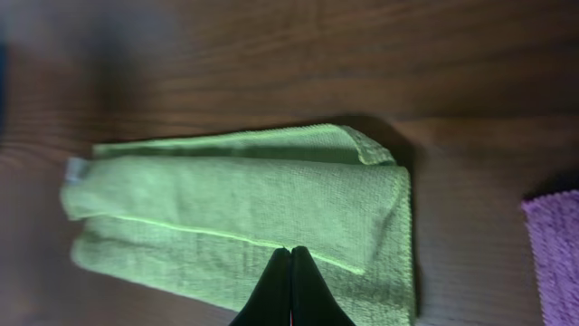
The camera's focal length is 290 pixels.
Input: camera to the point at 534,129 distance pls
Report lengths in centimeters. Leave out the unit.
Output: 13.8
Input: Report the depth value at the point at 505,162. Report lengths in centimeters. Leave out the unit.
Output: 14.4
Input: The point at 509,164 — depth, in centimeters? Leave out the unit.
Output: 14.3
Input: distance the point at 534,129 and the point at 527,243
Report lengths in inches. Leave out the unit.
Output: 2.2
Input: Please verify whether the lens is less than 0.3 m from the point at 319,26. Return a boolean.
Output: True
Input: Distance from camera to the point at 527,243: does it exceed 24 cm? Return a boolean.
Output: False
